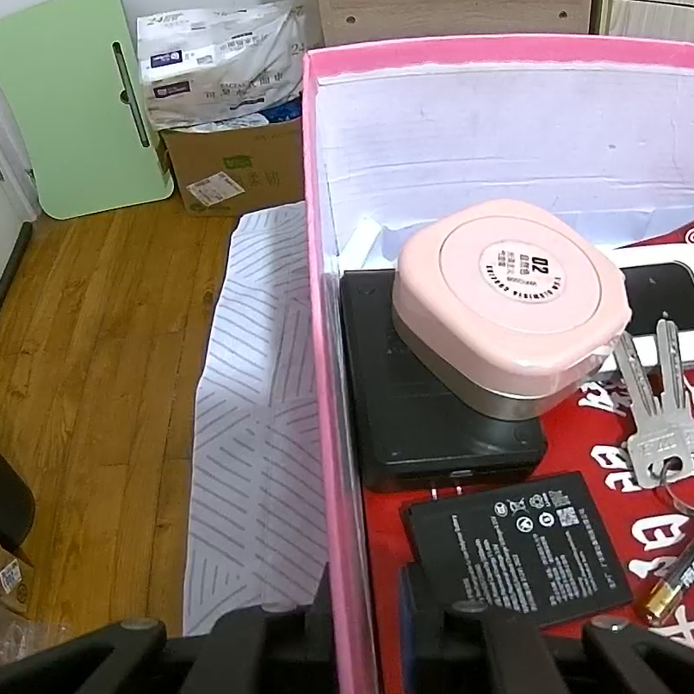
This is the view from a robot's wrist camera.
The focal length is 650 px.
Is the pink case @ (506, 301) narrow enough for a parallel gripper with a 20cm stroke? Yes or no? Yes
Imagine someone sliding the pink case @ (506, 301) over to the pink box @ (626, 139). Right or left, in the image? Right
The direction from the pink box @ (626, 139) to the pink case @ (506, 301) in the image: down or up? Down
